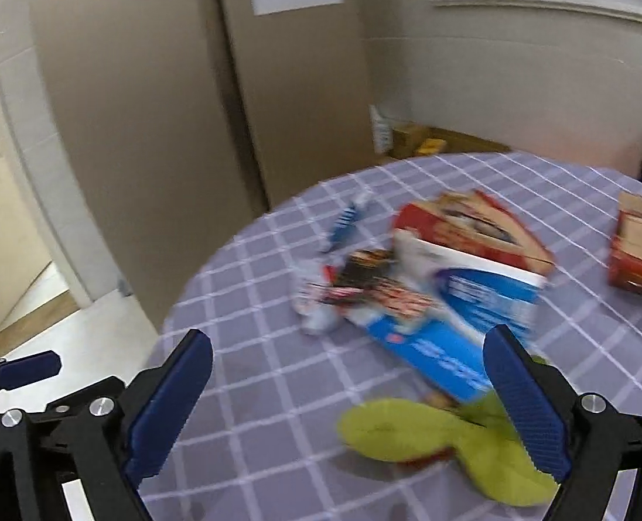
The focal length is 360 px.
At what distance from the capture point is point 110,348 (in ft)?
4.063

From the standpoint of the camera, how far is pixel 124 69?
63.0 centimetres

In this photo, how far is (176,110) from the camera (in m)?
0.749

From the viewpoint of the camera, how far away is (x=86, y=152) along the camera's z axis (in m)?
0.663

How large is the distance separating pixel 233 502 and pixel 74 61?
0.827 meters

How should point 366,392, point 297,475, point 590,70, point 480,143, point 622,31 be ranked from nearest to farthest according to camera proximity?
point 297,475 < point 366,392 < point 622,31 < point 590,70 < point 480,143

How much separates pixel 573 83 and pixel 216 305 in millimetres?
1141

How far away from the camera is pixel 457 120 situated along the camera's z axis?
1258 mm

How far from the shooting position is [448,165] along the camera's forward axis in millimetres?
415

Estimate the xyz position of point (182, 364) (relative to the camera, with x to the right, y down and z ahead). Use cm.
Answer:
(-3.9, 2.9, 9.3)

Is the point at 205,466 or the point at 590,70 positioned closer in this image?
the point at 205,466

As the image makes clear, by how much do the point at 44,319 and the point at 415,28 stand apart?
2.184m

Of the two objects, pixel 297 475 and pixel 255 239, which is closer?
pixel 297 475

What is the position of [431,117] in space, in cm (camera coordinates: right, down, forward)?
(44.8, -58.4, 135.0)

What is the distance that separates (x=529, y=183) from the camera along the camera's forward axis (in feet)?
1.150

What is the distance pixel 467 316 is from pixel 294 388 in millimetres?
114

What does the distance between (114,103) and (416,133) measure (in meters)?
1.040

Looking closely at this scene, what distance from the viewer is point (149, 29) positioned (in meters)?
0.617

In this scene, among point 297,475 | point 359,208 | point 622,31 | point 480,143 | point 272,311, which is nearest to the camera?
point 297,475

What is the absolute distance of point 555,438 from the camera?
0.060 meters

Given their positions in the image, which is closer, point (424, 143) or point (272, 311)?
point (272, 311)

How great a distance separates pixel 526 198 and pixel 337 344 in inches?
10.00

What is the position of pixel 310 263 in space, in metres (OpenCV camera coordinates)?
(-0.009, 0.002, 0.309)
